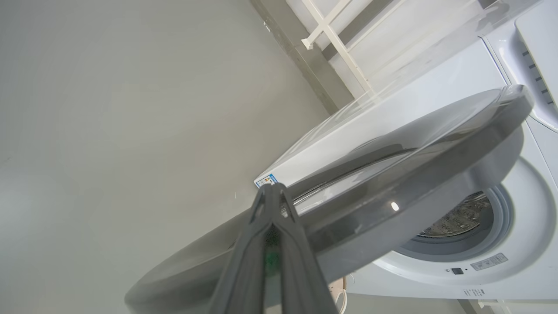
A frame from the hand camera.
### Is the spot at (x=67, y=254) more distant from the camera than 30 cm? Yes or no?
yes

